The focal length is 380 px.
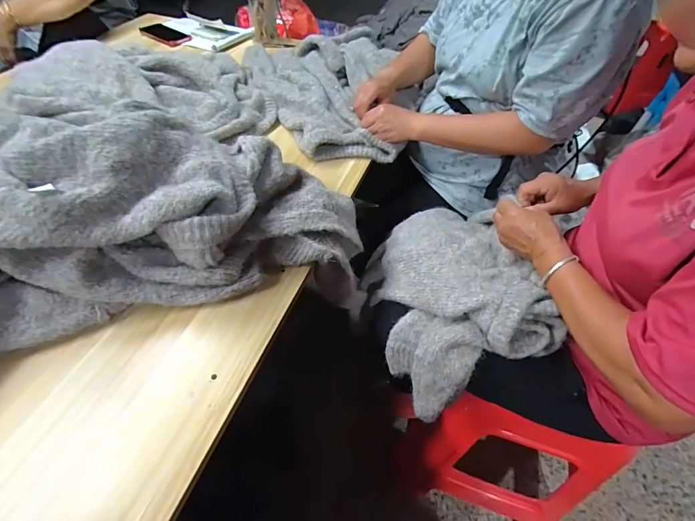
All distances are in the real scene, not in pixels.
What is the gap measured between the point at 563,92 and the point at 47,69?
3.140 ft

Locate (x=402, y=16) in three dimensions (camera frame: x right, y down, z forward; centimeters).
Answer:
(29.6, -131.1, 202.0)

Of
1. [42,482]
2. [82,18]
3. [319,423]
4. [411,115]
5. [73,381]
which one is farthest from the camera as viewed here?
[82,18]

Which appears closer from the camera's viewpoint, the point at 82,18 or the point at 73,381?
the point at 73,381

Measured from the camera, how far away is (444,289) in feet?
1.899

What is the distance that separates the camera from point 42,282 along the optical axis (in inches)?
17.89

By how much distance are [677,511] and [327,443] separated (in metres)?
0.911

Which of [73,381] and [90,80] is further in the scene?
[90,80]

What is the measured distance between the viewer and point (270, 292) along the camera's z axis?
0.537 m

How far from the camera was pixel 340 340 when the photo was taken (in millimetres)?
1064

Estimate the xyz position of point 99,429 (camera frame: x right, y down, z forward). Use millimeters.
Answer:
(-263, 179, 400)

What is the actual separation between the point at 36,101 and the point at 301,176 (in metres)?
0.504

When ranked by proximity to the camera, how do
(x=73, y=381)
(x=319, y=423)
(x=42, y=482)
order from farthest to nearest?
(x=319, y=423), (x=73, y=381), (x=42, y=482)

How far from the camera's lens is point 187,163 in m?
0.497

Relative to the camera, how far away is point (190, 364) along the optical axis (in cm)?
45.1

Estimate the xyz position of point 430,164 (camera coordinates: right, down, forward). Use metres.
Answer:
(0.189, -0.219, 0.861)

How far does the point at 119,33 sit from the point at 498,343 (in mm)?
1396

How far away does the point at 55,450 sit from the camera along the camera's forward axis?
384mm

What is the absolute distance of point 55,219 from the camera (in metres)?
0.421

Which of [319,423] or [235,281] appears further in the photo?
[319,423]

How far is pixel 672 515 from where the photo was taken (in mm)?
955

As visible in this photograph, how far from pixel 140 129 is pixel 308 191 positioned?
0.240 metres

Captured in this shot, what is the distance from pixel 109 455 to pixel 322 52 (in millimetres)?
893
